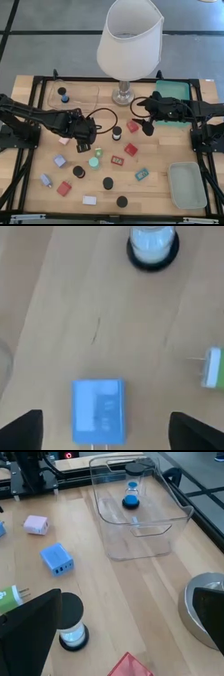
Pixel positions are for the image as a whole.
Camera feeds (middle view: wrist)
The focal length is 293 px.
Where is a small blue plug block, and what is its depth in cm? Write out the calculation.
Pixel: (100, 410)
Opposite edges: (98, 379), (98, 444)
Size in the image = 444 − 379 = 65 px
Actual size ≈ 5.6 cm
Depth = focal length × actual size / size in the image = 293 × 5.6 / 65 = 25.2 cm
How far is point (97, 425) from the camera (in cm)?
24.7
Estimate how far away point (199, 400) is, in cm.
25.5
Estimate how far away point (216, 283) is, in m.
0.255
